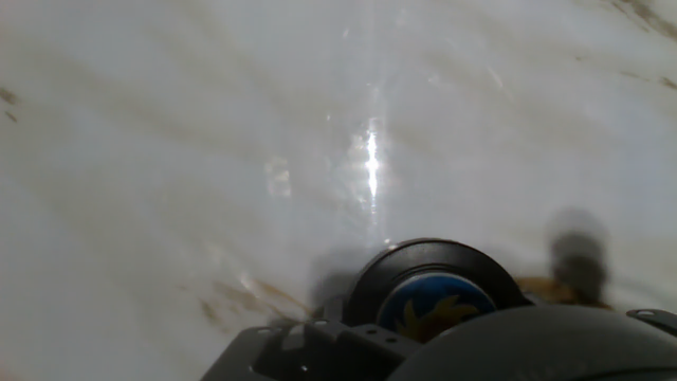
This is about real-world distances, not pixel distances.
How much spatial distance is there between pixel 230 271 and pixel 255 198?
0.120ft

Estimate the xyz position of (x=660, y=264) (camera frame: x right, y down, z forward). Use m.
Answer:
(0.148, 0.034, 0.226)

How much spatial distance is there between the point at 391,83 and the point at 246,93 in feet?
0.232

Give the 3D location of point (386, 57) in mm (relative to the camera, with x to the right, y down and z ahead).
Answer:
(20, -66, 233)

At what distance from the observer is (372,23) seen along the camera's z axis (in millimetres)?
234

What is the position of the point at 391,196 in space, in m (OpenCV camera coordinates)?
(0.022, 0.002, 0.229)

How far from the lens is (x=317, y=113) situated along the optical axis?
232mm

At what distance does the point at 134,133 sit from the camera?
231 millimetres

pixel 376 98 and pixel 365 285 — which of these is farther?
pixel 376 98

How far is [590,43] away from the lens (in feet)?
0.763

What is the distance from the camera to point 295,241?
0.227m

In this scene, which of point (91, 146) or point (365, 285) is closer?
point (365, 285)

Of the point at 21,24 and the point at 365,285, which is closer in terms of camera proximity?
the point at 365,285

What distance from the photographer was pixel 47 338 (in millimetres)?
224

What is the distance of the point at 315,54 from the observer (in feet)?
0.766

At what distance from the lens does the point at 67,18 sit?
23.5 cm

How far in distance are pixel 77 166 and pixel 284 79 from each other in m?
0.107

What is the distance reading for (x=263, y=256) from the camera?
0.227 m

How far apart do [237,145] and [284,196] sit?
0.033 metres

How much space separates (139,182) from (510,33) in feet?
0.633

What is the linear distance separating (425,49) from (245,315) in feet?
0.506
